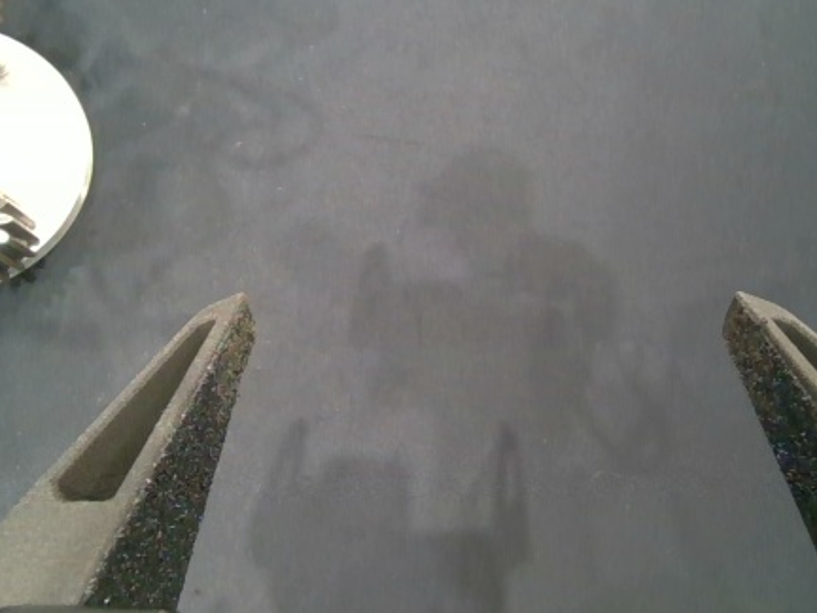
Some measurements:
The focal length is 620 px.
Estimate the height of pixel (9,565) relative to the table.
Its height is 9 inches.
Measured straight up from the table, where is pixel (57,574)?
Its height is 9 inches.
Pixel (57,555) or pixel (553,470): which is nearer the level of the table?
Pixel (553,470) is lower.
